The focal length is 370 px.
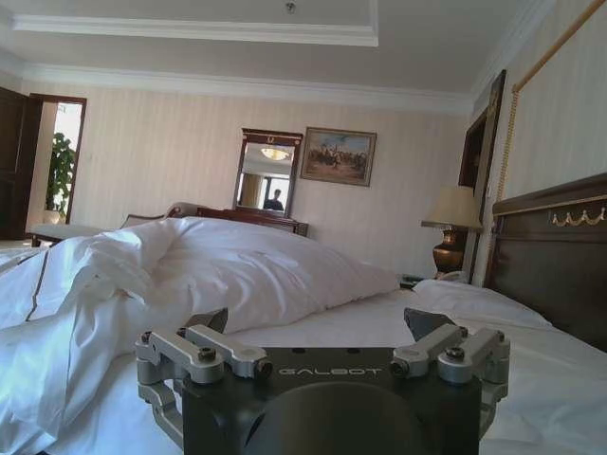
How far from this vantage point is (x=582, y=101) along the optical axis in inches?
59.89

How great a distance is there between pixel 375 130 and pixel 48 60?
433.5 cm

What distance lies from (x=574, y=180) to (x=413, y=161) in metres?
2.643

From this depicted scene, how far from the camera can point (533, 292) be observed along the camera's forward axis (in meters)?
1.614

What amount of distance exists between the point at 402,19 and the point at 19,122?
5.067 m

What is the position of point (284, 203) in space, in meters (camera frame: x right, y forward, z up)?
(-0.183, 4.339, 0.312)

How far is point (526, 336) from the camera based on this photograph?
0.970m

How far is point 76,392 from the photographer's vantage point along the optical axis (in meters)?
0.648

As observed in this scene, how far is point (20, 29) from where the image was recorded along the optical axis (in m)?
3.989

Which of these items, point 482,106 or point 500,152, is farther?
point 482,106

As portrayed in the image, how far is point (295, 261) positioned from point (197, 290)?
38.9cm

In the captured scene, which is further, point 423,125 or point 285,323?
point 423,125

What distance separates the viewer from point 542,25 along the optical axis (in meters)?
2.162

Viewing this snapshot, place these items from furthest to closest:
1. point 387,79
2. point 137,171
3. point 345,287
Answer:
1. point 137,171
2. point 387,79
3. point 345,287

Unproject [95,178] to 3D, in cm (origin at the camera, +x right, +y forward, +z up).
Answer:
(-272.5, 491.7, 68.6)

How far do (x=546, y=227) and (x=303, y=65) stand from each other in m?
3.037

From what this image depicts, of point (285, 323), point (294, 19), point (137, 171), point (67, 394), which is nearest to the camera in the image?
point (67, 394)

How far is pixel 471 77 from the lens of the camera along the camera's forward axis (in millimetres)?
3534

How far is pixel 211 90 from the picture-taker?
15.016 ft

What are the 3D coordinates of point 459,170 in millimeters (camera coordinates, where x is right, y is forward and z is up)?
(1708, 3959, 642)

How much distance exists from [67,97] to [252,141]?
277.0 cm

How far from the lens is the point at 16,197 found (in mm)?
5067

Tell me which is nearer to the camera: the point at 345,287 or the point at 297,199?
the point at 345,287
